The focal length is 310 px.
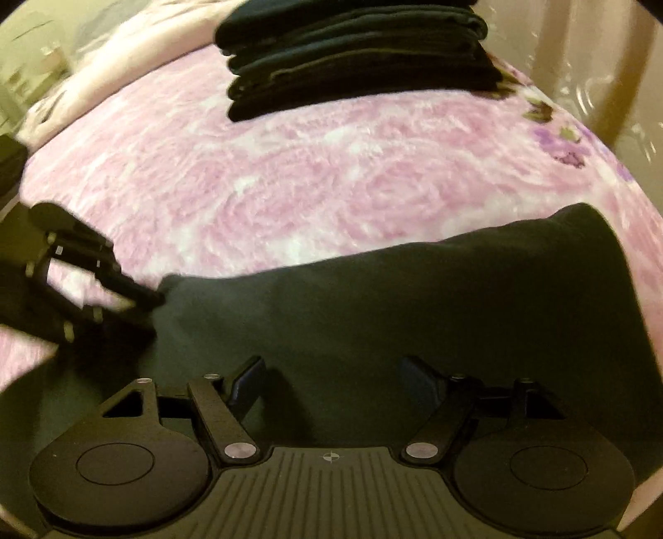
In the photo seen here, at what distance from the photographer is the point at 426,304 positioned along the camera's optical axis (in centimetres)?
15.2

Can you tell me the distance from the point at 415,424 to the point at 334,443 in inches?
1.42

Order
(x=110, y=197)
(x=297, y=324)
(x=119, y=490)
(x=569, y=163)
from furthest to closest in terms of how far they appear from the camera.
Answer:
(x=110, y=197), (x=569, y=163), (x=297, y=324), (x=119, y=490)

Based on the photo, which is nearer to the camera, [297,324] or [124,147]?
[297,324]

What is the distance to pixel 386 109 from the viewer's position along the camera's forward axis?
280 mm

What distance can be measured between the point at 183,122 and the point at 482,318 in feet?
1.557

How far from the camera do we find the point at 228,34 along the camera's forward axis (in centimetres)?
25.9

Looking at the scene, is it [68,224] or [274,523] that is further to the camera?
[68,224]

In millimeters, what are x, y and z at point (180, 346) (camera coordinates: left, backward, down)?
(102, -191, 42)

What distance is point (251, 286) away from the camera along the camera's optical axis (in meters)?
0.189

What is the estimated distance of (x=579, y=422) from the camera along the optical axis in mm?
53

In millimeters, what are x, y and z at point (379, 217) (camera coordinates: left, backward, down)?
(-37, -222, -50)

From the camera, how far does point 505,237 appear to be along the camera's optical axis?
15.1 centimetres

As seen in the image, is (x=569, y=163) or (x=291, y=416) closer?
(x=291, y=416)

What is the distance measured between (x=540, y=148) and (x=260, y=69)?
313 mm

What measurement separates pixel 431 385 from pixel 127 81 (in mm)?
1049

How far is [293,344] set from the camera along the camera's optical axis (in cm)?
16.4

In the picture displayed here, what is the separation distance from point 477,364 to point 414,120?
0.774ft

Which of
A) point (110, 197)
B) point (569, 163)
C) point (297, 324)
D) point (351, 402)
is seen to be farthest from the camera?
point (110, 197)

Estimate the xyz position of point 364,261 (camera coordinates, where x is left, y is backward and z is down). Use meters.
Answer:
(-0.019, -0.172, -0.014)

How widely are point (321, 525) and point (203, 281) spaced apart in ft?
0.649

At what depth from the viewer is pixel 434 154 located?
0.776 feet

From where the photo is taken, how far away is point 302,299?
0.173 m
